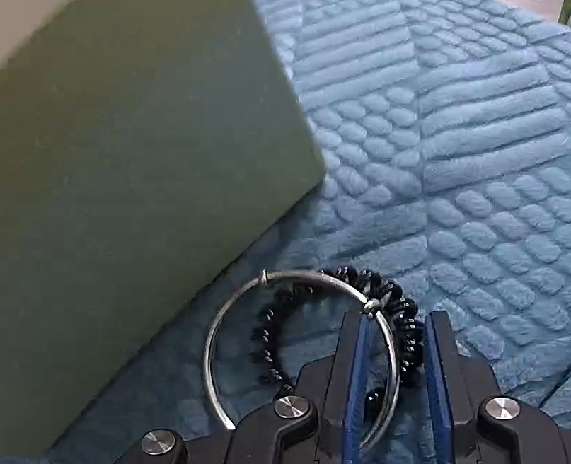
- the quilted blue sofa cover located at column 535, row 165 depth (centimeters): 14
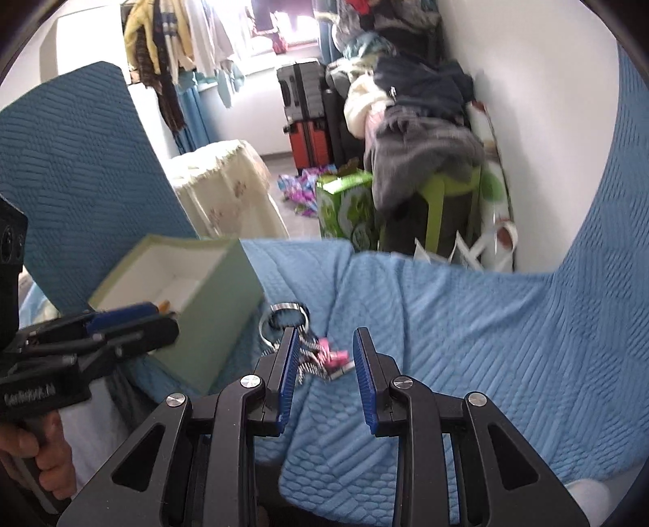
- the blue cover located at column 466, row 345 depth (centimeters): 26
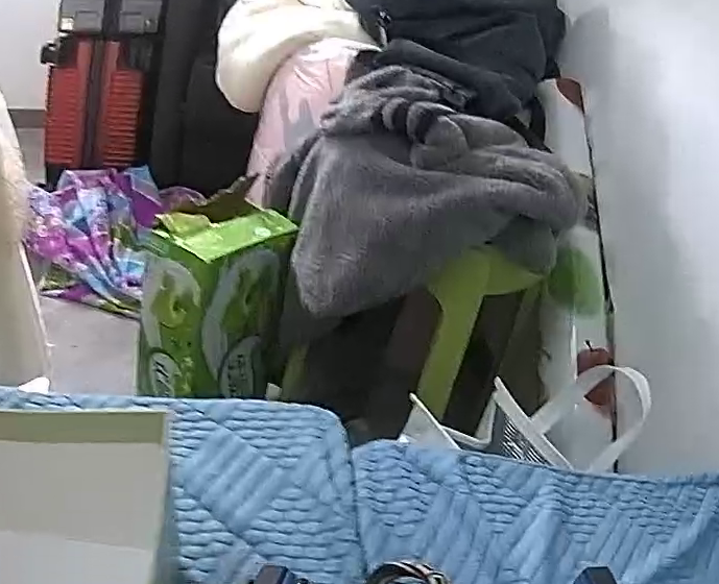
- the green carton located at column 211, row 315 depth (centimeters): 79
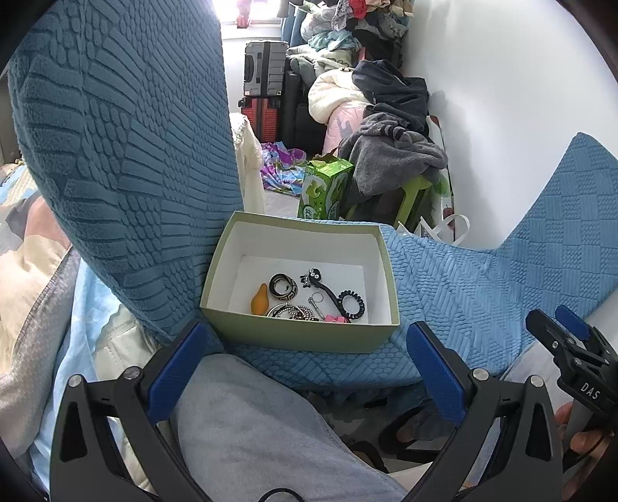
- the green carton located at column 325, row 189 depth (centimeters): 84
